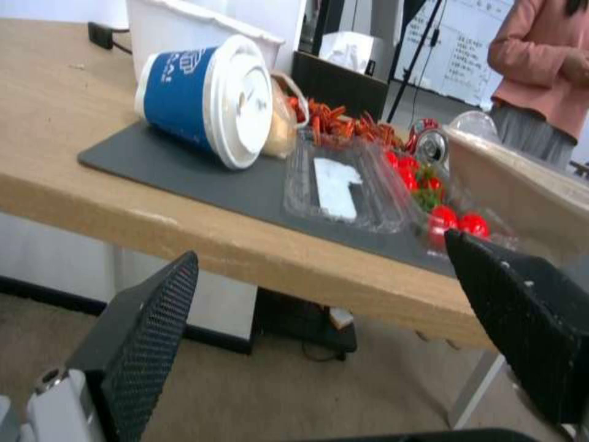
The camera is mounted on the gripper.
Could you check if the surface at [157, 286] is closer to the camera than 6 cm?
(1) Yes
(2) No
2
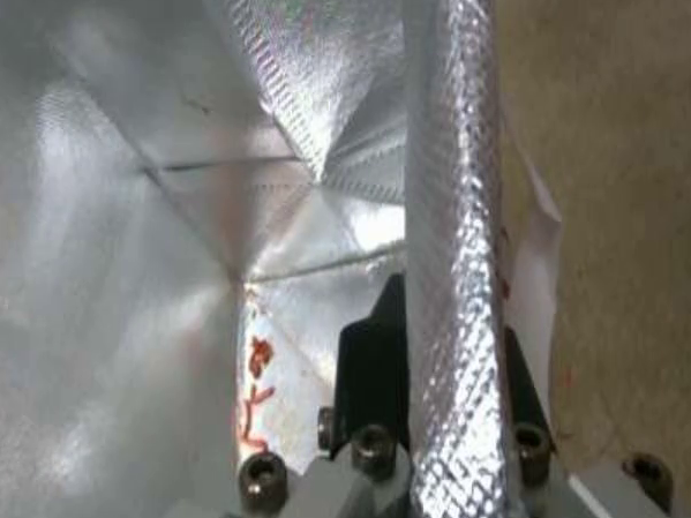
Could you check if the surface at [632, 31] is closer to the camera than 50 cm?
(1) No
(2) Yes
1
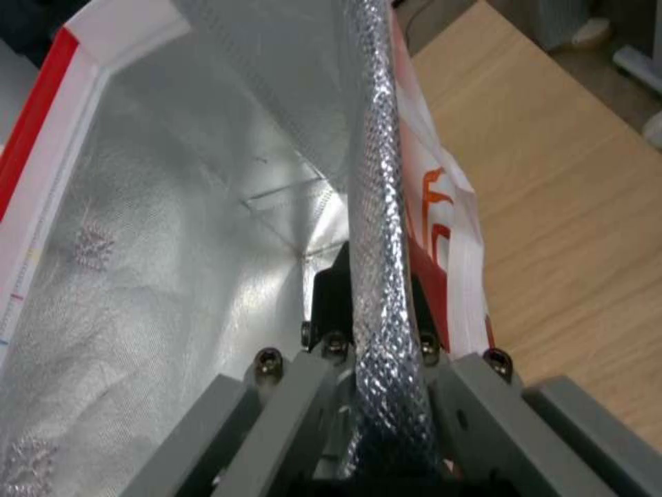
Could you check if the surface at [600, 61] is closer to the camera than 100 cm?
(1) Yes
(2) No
2
